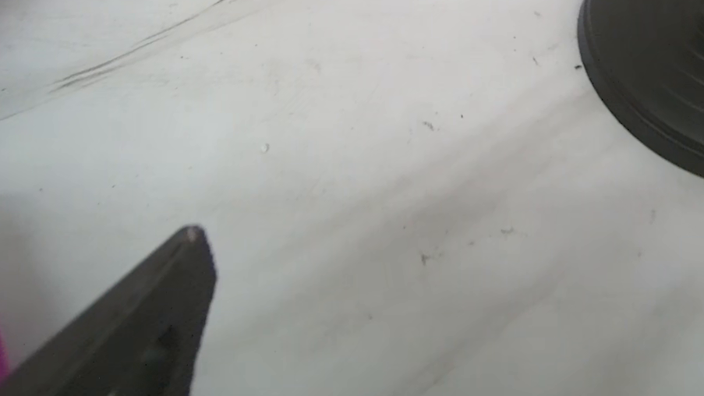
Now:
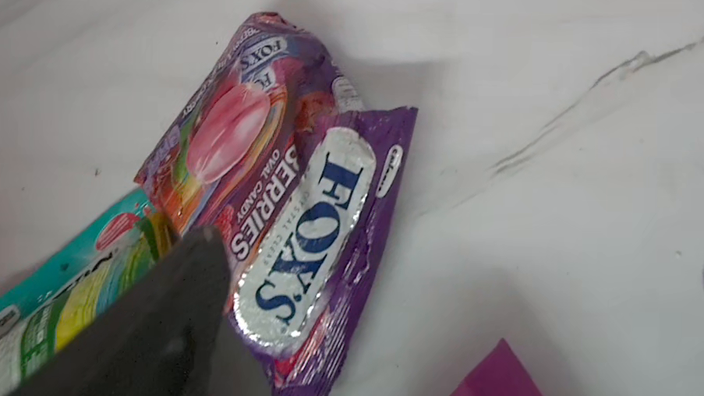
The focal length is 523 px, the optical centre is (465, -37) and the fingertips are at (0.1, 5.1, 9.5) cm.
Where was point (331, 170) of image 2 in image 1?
out of view
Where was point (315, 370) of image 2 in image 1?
out of view
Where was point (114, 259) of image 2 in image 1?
out of view
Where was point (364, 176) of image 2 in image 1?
out of view
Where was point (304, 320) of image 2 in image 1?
out of view
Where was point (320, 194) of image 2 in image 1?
out of view
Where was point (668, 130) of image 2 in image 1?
[287, 36]
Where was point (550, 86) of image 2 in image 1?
[167, 4]
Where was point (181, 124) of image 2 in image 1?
out of view
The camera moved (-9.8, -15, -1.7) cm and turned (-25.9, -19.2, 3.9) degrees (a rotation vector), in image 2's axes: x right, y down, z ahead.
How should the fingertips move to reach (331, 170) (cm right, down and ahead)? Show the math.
In image 1: out of view, so can't triangulate
Estimated depth ≈ 24.3 cm
Right of the camera ≈ -6.2 cm
Down from the camera ≈ 9.0 cm
From the fingertips = (right, down, depth) - fingertips = (-6.2, 9.0, 24.3) - (0.1, 5.1, 9.5) = (-6.3, 3.9, 14.8) cm
Would the fingertips close on that exact spot? no
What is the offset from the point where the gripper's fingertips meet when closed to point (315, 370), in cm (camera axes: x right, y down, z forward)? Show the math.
In image 1: out of view, so can't triangulate
Estimated depth ≈ 23.6 cm
Right of the camera ≈ -6.8 cm
Down from the camera ≈ 17.2 cm
From the fingertips = (right, down, depth) - fingertips = (-6.8, 17.2, 23.6) - (0.1, 5.1, 9.5) = (-6.9, 12.1, 14.1) cm
Would the fingertips close on that exact spot? no
